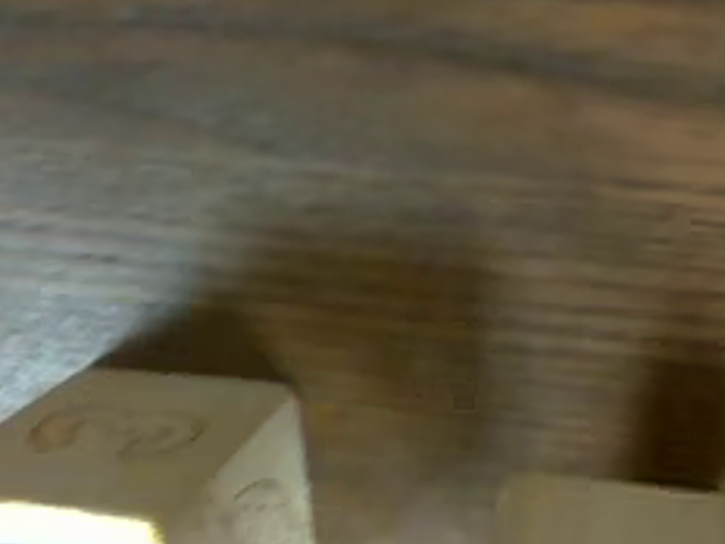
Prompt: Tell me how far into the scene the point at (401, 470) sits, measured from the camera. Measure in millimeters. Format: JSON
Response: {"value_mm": 125}

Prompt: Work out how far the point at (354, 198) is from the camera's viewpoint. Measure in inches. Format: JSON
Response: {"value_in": 4.5}

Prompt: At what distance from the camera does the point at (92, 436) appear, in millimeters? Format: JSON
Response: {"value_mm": 118}

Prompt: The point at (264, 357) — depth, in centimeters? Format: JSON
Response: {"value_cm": 12.7}

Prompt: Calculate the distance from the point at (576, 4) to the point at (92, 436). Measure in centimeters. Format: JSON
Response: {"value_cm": 6.9}

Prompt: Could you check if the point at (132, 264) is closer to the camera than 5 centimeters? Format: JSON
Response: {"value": false}

